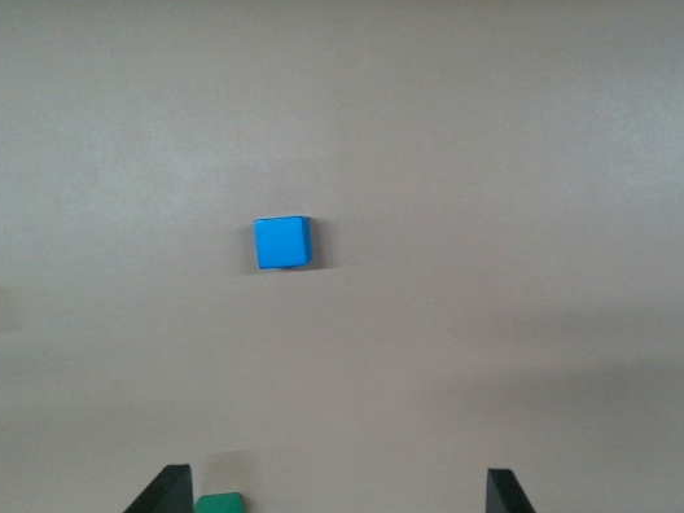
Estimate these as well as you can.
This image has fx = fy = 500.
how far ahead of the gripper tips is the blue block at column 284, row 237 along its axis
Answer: approximately 34.9 cm
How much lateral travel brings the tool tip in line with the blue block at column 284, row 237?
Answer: left: 7.9 cm
